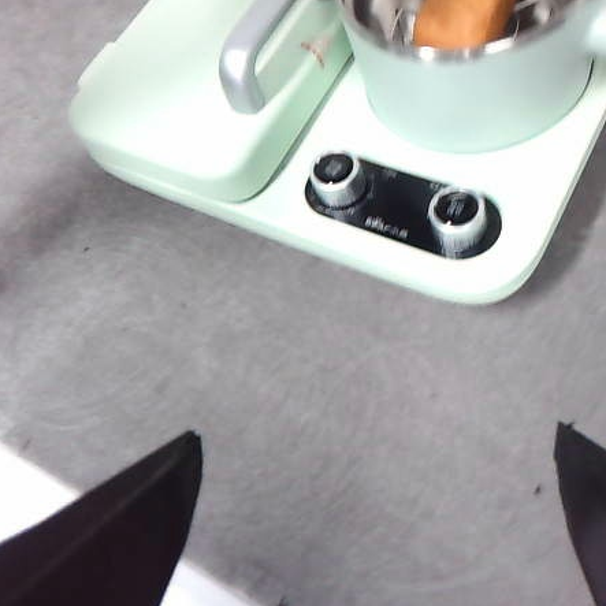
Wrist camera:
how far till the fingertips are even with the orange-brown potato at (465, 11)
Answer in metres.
0.289 m

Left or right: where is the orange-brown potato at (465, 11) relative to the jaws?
right

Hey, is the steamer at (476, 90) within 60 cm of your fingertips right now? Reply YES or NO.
YES

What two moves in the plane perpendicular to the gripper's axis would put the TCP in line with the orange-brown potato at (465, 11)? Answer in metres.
right: 0.050 m, up: 0.099 m

